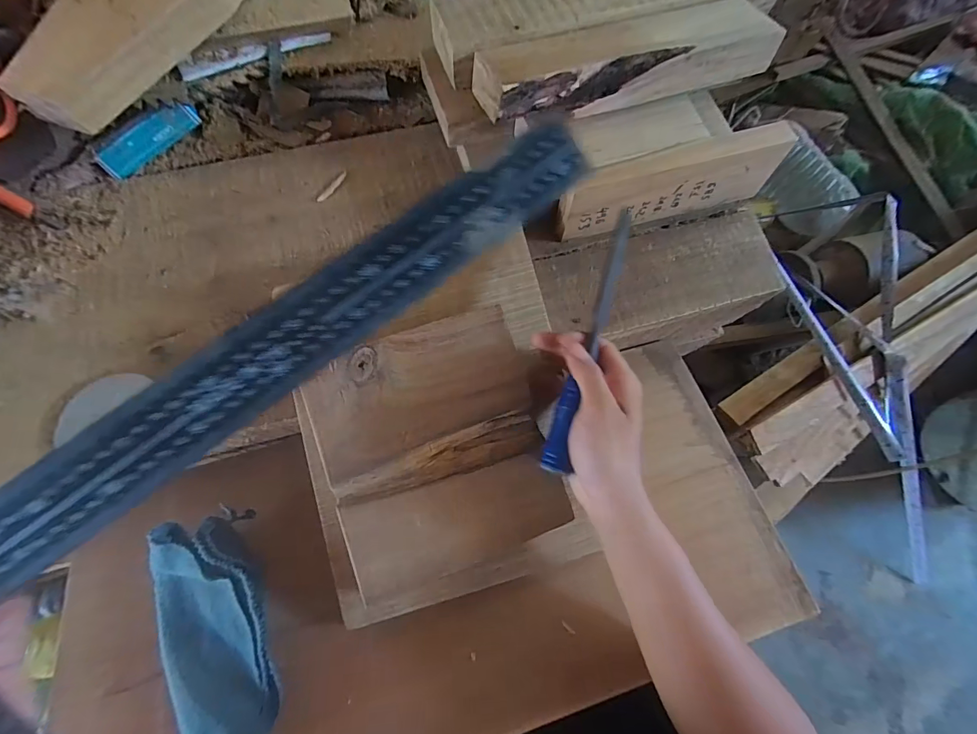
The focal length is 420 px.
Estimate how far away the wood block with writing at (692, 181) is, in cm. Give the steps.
Endpoints: (558, 205), (790, 151)
Actual size: about 24.0 cm
Apparent size = sqrt((790 - 558)^2 + (205 - 151)^2) = 238 px
Depth = focal length * actual size / apparent size = 420 * 24.0 / 238 = 42.4 cm
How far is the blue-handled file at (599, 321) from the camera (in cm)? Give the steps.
Endpoints: (621, 211), (555, 474)
Actual size: about 21.4 cm
Apparent size = sqrt((621 - 555)^2 + (474 - 211)^2) = 271 px
Depth = focal length * actual size / apparent size = 420 * 21.4 / 271 = 33.2 cm
